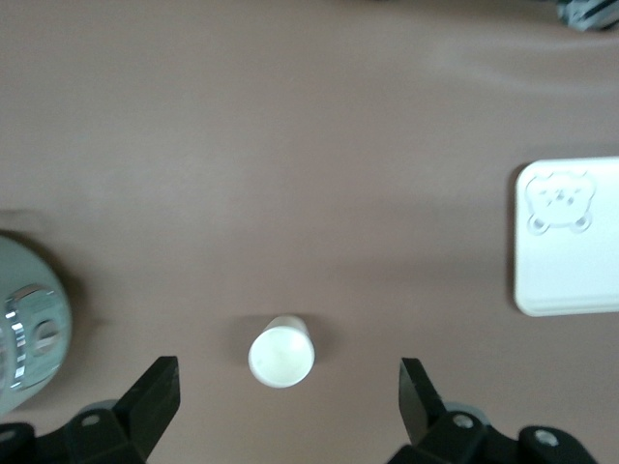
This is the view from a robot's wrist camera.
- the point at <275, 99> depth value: 50.9 centimetres
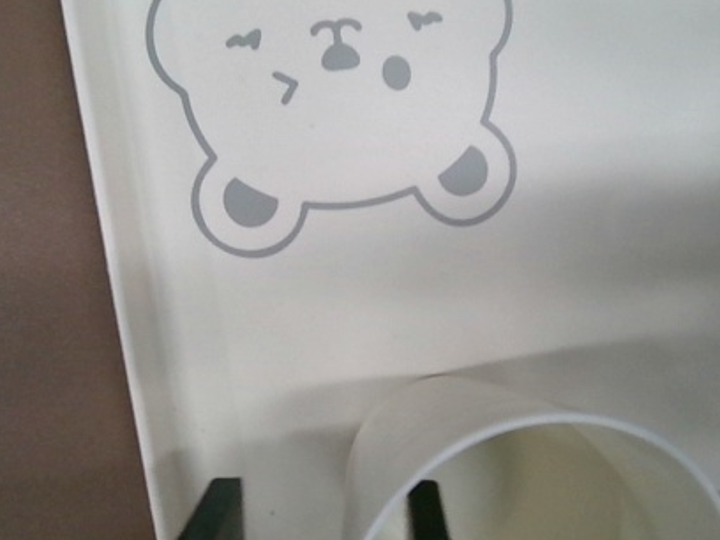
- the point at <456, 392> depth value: 17.8 centimetres
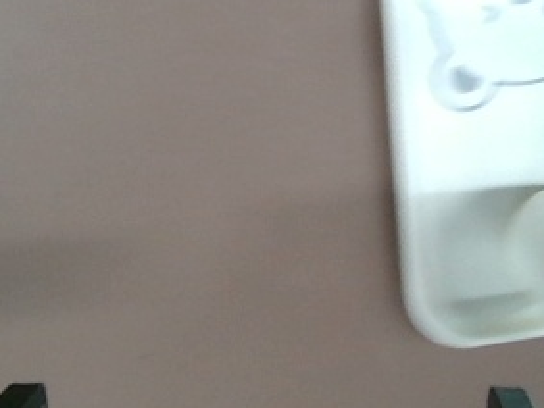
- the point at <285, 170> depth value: 35.7 centimetres
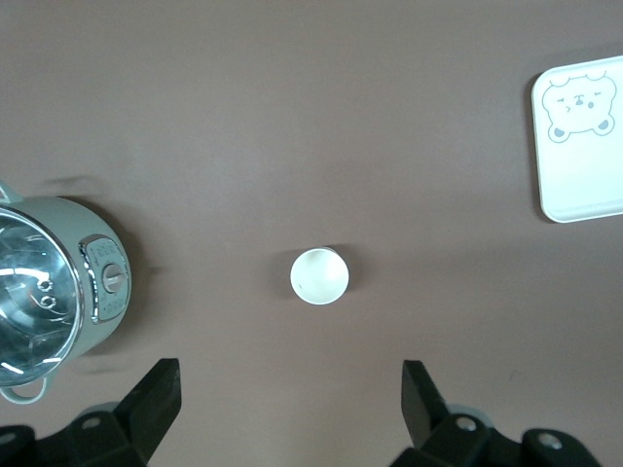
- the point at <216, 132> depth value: 56.7 centimetres
